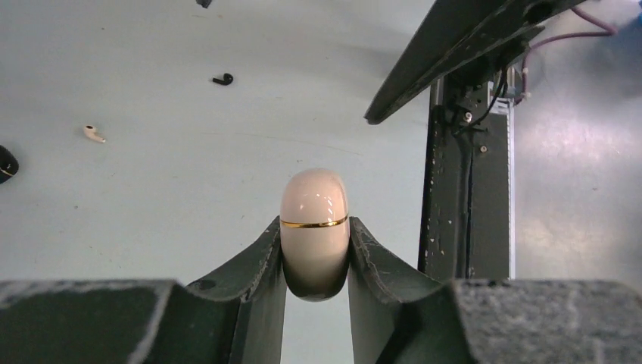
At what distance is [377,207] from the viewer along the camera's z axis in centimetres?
45.8

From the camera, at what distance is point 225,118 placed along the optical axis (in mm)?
473

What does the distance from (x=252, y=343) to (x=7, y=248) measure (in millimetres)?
499

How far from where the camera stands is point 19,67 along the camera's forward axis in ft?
1.53

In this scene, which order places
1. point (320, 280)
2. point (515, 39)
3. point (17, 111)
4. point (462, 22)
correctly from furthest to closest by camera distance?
point (17, 111), point (515, 39), point (462, 22), point (320, 280)

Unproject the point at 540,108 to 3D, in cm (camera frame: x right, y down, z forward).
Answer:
(36.0, -12.3, 53.5)

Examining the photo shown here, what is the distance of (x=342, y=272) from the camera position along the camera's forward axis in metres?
0.11

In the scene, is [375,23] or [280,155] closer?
[280,155]

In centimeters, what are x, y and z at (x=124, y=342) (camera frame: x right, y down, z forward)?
(-1.9, 1.5, 3.1)

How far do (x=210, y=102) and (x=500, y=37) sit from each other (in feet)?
1.40

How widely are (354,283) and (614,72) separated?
733 millimetres

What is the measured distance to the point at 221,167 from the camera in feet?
1.48

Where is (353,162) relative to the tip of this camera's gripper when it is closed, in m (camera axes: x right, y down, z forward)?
(0.045, -0.048, 0.325)

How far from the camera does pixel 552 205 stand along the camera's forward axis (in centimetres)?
48.4

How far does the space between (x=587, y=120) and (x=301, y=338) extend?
0.57m

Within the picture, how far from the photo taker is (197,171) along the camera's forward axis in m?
0.45

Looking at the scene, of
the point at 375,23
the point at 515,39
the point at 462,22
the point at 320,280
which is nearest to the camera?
the point at 320,280

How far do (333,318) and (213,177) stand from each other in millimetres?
245

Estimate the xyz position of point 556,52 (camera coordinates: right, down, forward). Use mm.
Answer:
(416, -231, 574)

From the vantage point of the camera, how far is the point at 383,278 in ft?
0.26

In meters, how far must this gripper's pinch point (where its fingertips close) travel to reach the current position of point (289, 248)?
0.05

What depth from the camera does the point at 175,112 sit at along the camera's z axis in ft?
1.54

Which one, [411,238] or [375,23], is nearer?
[411,238]

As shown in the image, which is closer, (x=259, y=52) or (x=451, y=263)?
(x=451, y=263)

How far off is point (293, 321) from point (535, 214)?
379mm

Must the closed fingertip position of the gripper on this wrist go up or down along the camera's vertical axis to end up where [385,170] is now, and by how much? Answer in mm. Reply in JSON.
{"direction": "up", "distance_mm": 37}

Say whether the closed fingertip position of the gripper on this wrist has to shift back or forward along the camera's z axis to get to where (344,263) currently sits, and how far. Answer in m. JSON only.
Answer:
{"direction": "back", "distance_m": 0.043}
